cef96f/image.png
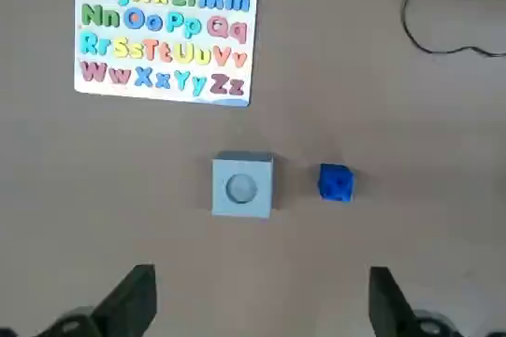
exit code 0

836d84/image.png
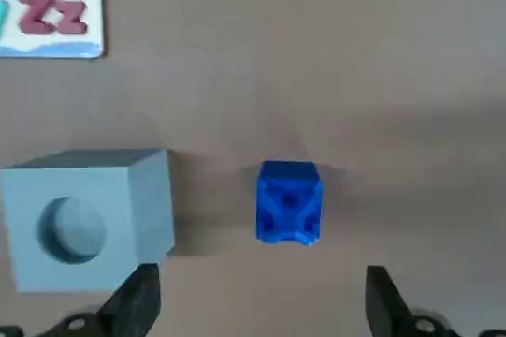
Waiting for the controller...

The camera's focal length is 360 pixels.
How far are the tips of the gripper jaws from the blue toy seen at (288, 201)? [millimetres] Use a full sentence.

The straight-line distance between the gripper tips and the blue toy seen at (288, 201) is 92 mm.

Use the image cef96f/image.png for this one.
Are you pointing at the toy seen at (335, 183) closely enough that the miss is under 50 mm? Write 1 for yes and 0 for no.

0

